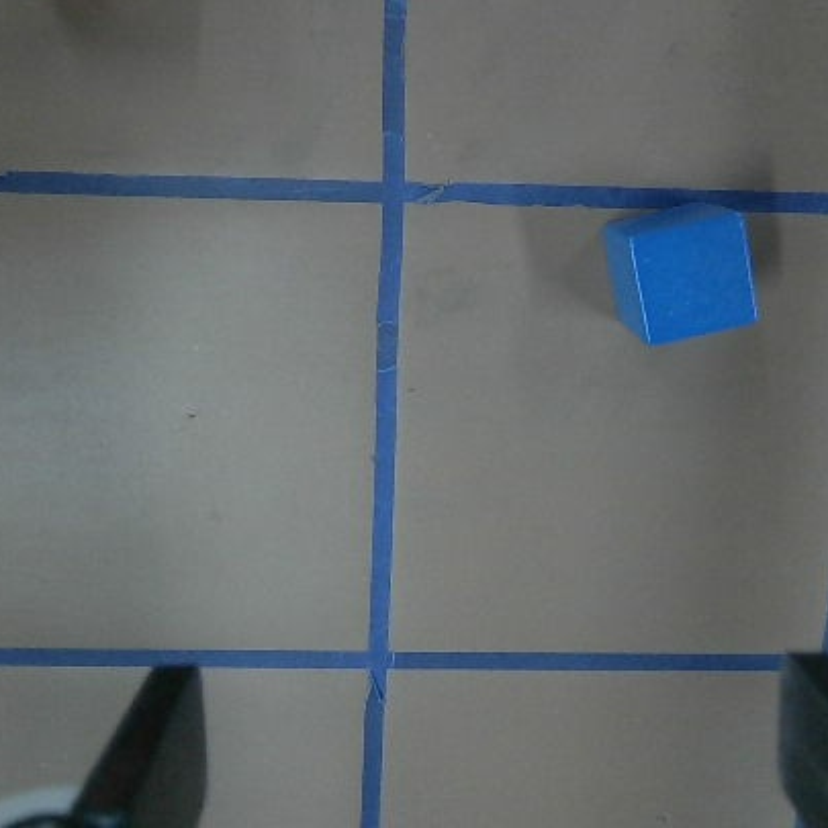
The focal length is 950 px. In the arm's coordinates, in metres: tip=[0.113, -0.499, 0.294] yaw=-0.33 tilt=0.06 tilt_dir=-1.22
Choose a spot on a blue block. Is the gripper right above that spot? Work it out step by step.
Blue block: pixel (681, 260)
Spot straight below the gripper: (418, 361)
Error right in the image ≈ 0.109 m
Error up in the image ≈ 0.049 m
Image right, in the arm's axes = (cos(yaw), sin(yaw)) = (cos(-0.33), sin(-0.33)) = (0.946, -0.324)
Image up, in the arm's axes = (-sin(yaw), cos(yaw)) = (0.324, 0.946)
Move = error right * image right + error up * image up = 0.109 * (0.946, -0.324) + 0.049 * (0.324, 0.946) = (0.119, 0.011) m
New position = tip + move = (0.113, -0.499) + (0.119, 0.011) = (0.232, -0.488) m
Length of the move = sqrt(0.119^2 + 0.011^2) = 0.120 m
Lined up (within 0.02 m)? 0.120 >= 0.02, so no
